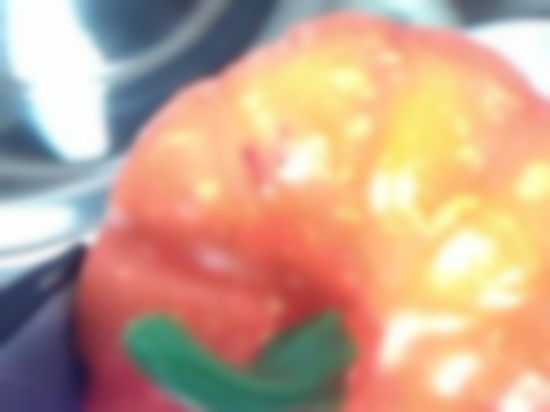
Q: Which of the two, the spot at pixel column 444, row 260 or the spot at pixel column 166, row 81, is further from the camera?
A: The spot at pixel column 166, row 81.
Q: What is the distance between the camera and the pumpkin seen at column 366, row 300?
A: 111 mm.
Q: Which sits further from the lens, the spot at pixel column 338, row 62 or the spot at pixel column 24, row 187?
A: The spot at pixel column 24, row 187.
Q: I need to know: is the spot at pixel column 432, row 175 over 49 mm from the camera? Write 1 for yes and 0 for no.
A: 1
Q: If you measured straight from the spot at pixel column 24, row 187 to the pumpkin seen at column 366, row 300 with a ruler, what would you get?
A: 183 mm.
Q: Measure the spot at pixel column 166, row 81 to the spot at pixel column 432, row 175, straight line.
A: 256 mm.
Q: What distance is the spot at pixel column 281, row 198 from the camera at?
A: 111 mm.
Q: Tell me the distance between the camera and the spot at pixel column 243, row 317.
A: 112 mm.
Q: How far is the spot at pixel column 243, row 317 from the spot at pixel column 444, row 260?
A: 24 mm.
